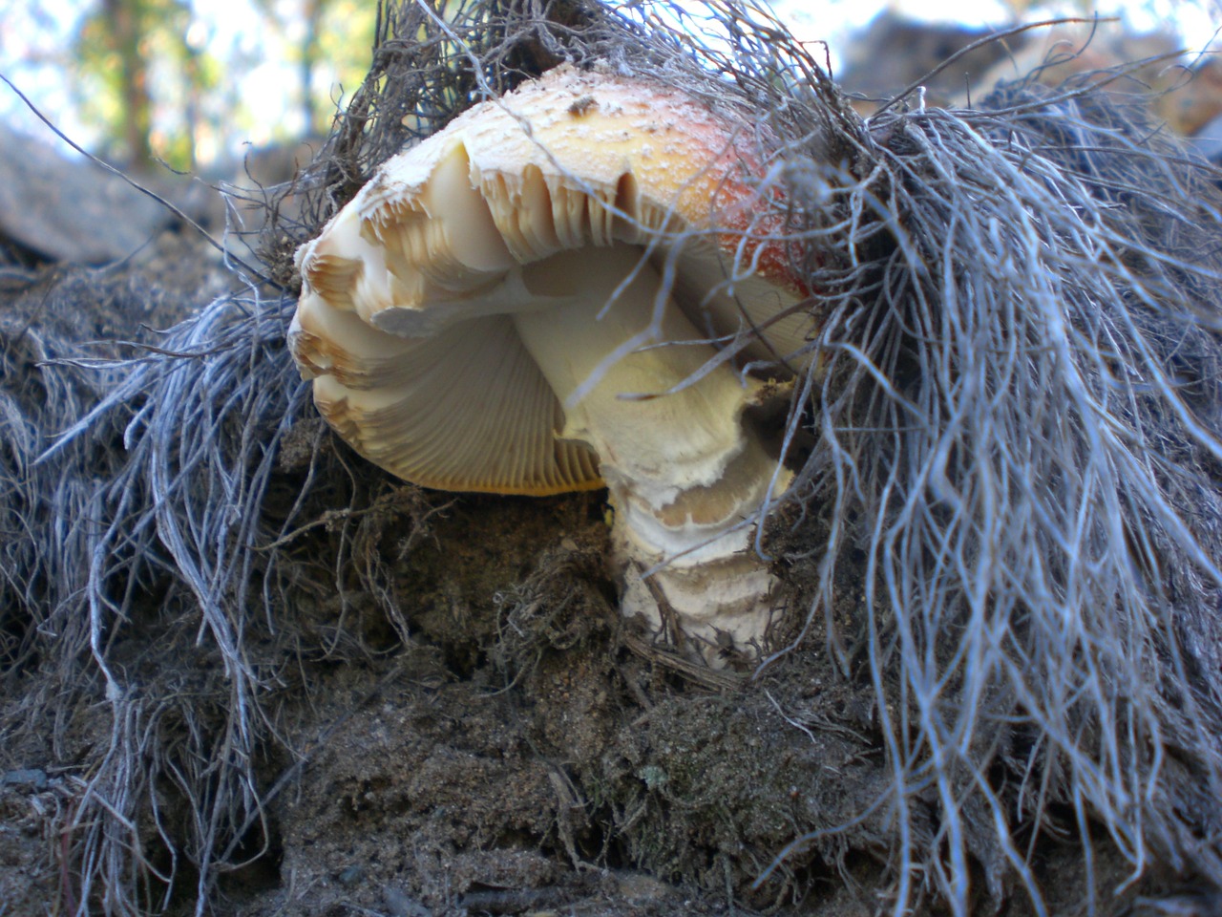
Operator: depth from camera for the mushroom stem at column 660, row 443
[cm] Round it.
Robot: 19 cm, roughly.
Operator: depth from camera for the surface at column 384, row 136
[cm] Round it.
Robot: 21 cm, roughly.
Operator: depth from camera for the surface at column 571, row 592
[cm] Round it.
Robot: 19 cm, roughly.
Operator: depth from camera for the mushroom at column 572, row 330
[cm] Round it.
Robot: 19 cm, roughly.
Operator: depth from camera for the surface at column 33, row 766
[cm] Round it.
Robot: 18 cm, roughly.
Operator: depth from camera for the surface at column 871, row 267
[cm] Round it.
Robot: 15 cm, roughly.
